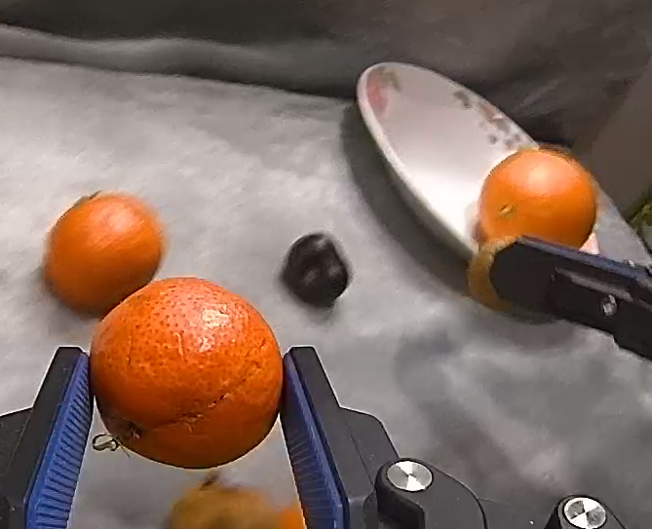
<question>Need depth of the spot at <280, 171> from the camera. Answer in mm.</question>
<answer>279mm</answer>
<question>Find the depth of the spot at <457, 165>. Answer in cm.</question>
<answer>37.4cm</answer>
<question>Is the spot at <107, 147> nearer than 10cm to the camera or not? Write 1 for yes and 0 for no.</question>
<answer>0</answer>
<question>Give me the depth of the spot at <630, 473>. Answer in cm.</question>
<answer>27.0cm</answer>
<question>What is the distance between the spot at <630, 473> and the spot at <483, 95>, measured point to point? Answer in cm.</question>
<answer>28.7cm</answer>
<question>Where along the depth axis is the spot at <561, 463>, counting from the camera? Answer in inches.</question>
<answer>9.8in</answer>
